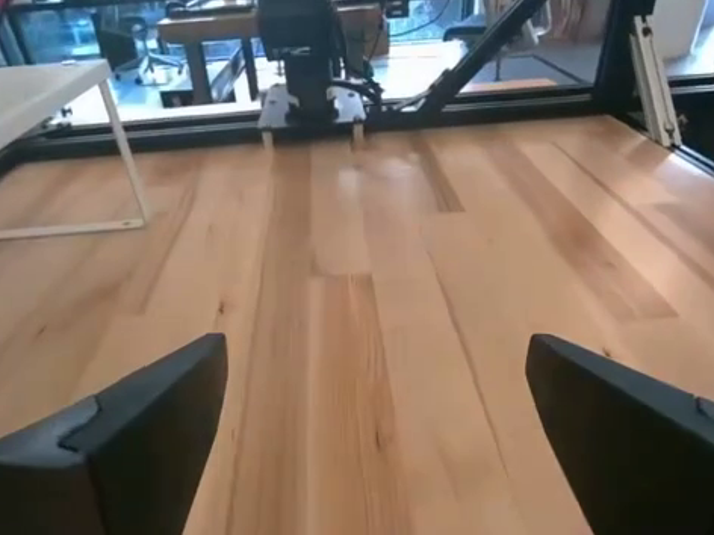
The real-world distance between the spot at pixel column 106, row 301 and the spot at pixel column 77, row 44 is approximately 159.6 in.
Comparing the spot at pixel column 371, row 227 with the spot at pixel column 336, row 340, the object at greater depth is the spot at pixel column 371, row 227.
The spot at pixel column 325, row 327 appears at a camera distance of 12.0 in.
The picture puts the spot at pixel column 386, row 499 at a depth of 8.2 in.
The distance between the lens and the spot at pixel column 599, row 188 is 17.4 in.
